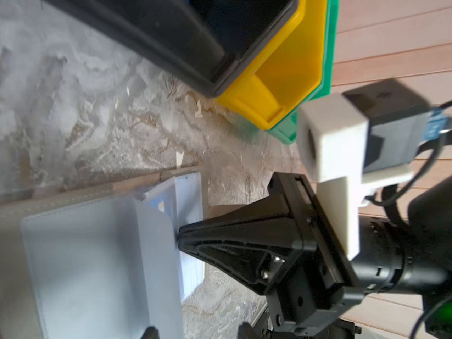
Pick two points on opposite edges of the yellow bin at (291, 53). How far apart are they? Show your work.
Actual size ≈ 12.6 cm
Opposite edges: (248, 119), (327, 9)
Size in pixels = √((327 - 248)² + (119 - 9)²) = 135 px
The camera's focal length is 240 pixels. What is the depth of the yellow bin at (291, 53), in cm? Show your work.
Depth = focal length · actual size / size in pixels = 240 · 12.6 / 135 = 22.4 cm
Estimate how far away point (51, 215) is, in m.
0.105
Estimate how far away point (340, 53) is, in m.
0.648
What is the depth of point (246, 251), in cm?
18.7
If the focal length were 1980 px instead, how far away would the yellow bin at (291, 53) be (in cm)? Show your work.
Depth = focal length · actual size / size in pixels = 1980 · 12.6 / 135 = 184.8 cm
